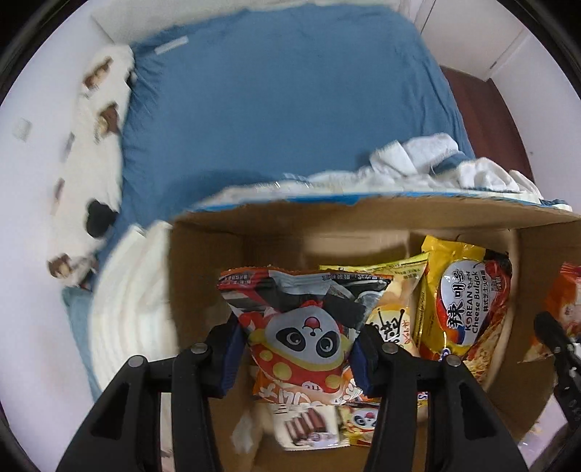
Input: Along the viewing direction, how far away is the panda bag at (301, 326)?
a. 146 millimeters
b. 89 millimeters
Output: b.
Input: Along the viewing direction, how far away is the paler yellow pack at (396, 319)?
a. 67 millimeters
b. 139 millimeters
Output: b.
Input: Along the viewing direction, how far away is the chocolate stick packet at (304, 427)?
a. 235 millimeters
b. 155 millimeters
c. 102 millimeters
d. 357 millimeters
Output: b.
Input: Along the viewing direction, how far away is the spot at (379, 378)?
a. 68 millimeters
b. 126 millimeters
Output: a.
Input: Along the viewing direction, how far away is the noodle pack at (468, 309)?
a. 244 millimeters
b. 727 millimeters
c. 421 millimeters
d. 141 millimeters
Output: d.
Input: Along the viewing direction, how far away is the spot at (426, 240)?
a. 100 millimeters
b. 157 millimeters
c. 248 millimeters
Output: b.
